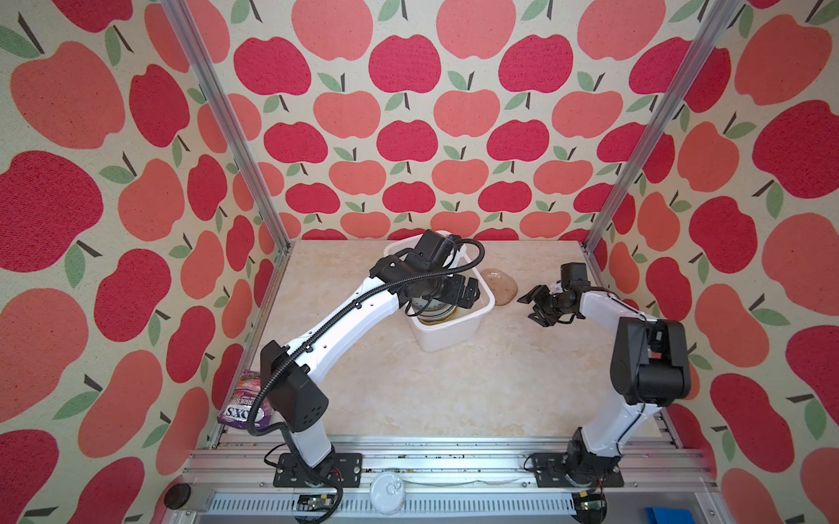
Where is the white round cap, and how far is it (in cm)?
(387, 488), 68.2 cm
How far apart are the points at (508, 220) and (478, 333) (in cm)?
46.2
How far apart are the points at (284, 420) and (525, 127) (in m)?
0.952
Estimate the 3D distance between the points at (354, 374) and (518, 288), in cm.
59.2
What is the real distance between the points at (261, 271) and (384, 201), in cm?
48.7
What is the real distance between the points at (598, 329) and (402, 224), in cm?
74.7
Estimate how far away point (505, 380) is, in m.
0.902
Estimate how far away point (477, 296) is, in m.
0.731
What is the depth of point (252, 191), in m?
1.053
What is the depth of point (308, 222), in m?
1.199
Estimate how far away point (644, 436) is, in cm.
81.2
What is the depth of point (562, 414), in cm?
83.6
